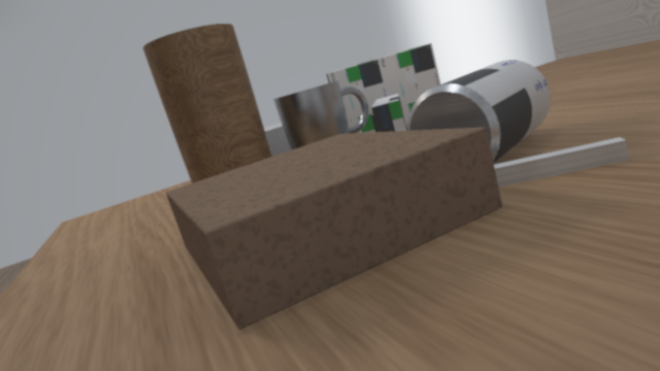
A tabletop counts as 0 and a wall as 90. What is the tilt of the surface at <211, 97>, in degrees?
90
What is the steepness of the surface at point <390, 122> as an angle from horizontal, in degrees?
90
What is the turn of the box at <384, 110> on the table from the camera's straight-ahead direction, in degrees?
12
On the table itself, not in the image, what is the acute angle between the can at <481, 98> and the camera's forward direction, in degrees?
43
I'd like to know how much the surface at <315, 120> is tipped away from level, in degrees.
87
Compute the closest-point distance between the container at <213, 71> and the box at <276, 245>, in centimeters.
14.6
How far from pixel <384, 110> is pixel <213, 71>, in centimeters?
19.4
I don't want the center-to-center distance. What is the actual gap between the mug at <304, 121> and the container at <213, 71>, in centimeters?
2.4
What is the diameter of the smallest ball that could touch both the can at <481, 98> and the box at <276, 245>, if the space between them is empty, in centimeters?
1.5
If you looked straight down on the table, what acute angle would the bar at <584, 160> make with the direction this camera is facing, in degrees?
75
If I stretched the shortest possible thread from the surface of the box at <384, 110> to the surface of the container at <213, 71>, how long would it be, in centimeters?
12.7
